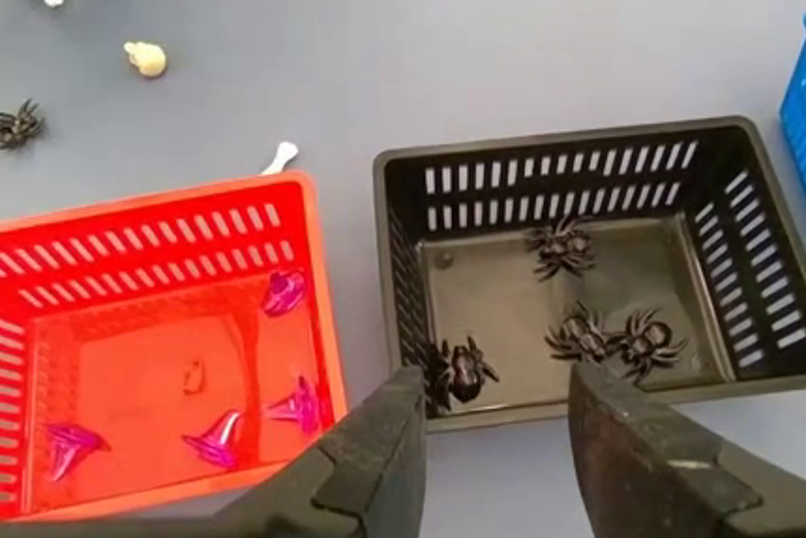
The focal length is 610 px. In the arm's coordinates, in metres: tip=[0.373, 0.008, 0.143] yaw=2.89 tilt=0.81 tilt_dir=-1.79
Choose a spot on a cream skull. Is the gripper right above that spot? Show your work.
Cream skull: pixel (143, 55)
Going straight down, the gripper lands at: (474, 513)
Gap right in the image: about -0.169 m
Gap up in the image: about 0.226 m
Image right, in the arm's axes = (cos(yaw), sin(yaw)) = (cos(2.89), sin(2.89)) = (-0.969, 0.249)
Image up, in the arm's axes = (-sin(yaw), cos(yaw)) = (-0.249, -0.969)
Move = gap right * image right + gap up * image up = -0.169 * (-0.969, 0.249) + 0.226 * (-0.249, -0.969) = (0.107, -0.261) m
Target = tip + move = (0.373, 0.008) + (0.107, -0.261) = (0.480, -0.253) m
Distance to move = sqrt(0.107^2 + (-0.261)^2) = 0.282 m
Lined up (within 0.02 m)? 0.282 >= 0.02, so no
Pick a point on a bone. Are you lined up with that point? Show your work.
Bone: pixel (280, 158)
Going straight down, the gripper lands at: (474, 513)
Gap right in the image: about -0.092 m
Gap up in the image: about 0.165 m
Image right, in the arm's axes = (cos(yaw), sin(yaw)) = (cos(2.89), sin(2.89)) = (-0.969, 0.249)
Image up, in the arm's axes = (-sin(yaw), cos(yaw)) = (-0.249, -0.969)
Move = gap right * image right + gap up * image up = -0.092 * (-0.969, 0.249) + 0.165 * (-0.249, -0.969) = (0.048, -0.183) m
Target = tip + move = (0.373, 0.008) + (0.048, -0.183) = (0.421, -0.175) m
Distance to move = sqrt(0.048^2 + (-0.183)^2) = 0.189 m
Lined up (within 0.02 m)? 0.189 >= 0.02, so no
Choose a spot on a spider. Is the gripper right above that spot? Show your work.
Spider: pixel (14, 122)
Going straight down, the gripper lands at: (474, 513)
Gap right in the image: about -0.234 m
Gap up in the image: about 0.190 m
Image right, in the arm's axes = (cos(yaw), sin(yaw)) = (cos(2.89), sin(2.89)) = (-0.969, 0.249)
Image up, in the arm's axes = (-sin(yaw), cos(yaw)) = (-0.249, -0.969)
Move = gap right * image right + gap up * image up = -0.234 * (-0.969, 0.249) + 0.190 * (-0.249, -0.969) = (0.179, -0.242) m
Target = tip + move = (0.373, 0.008) + (0.179, -0.242) = (0.552, -0.234) m
Distance to move = sqrt(0.179^2 + (-0.242)^2) = 0.301 m
Lined up (within 0.02 m)? 0.301 >= 0.02, so no
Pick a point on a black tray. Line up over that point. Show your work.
Black tray: pixel (589, 274)
Going straight down, the gripper lands at: (474, 513)
Gap right in the image: about 0.055 m
Gap up in the image: about 0.103 m
Image right, in the arm's axes = (cos(yaw), sin(yaw)) = (cos(2.89), sin(2.89)) = (-0.969, 0.249)
Image up, in the arm's axes = (-sin(yaw), cos(yaw)) = (-0.249, -0.969)
Move = gap right * image right + gap up * image up = 0.055 * (-0.969, 0.249) + 0.103 * (-0.249, -0.969) = (-0.079, -0.086) m
Target = tip + move = (0.373, 0.008) + (-0.079, -0.086) = (0.294, -0.078) m
Distance to move = sqrt((-0.079)^2 + (-0.086)^2) = 0.117 m
Already lined up (within 0.02 m)? 0.117 >= 0.02, so no
